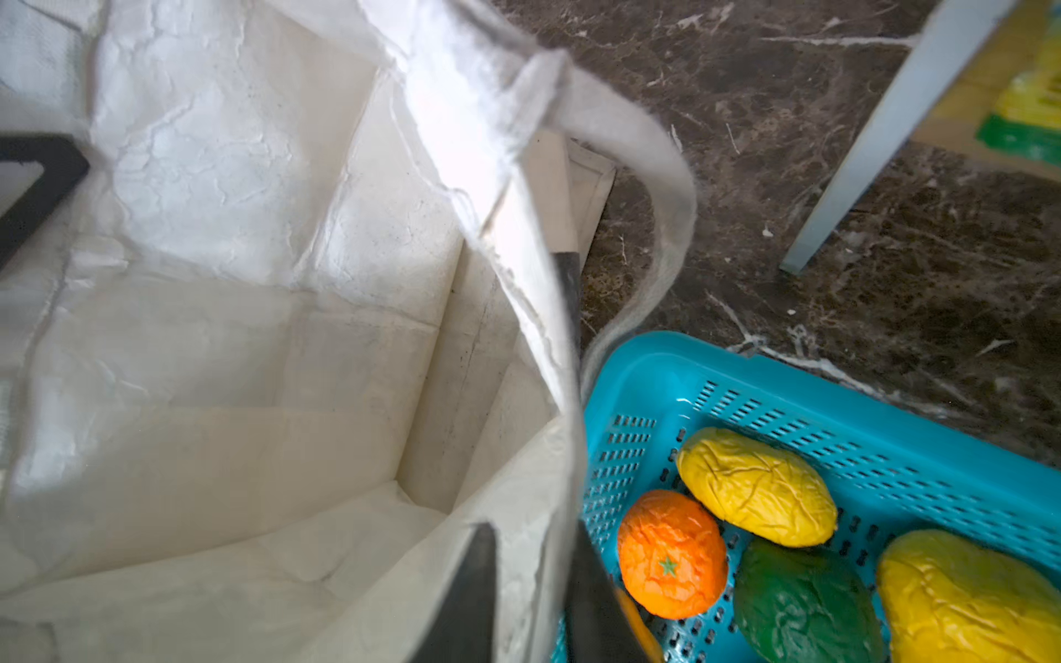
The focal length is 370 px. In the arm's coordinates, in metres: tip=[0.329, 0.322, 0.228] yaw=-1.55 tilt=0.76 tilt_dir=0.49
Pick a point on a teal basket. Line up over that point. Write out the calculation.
Teal basket: at (861, 413)
Spot straight below the gripper: (622, 460)
Error right in the image: about 0.108 m
Error up in the image: about 0.029 m
Image right, in the arm's axes = (cos(yaw), sin(yaw)) = (cos(-1.55), sin(-1.55)) = (0.021, -1.000)
Image up, in the arm's axes = (-sin(yaw), cos(yaw)) = (1.000, 0.021)
Move = error right * image right + error up * image up = 0.108 * (0.021, -1.000) + 0.029 * (1.000, 0.021) = (0.031, -0.107) m
Goal = tip + move = (0.329, 0.322) + (0.031, -0.107) = (0.360, 0.215) m
Length of the move = sqrt(0.031^2 + (-0.107)^2) = 0.111 m
Lined up before moving (within 0.02 m)? 0.111 >= 0.02, so no
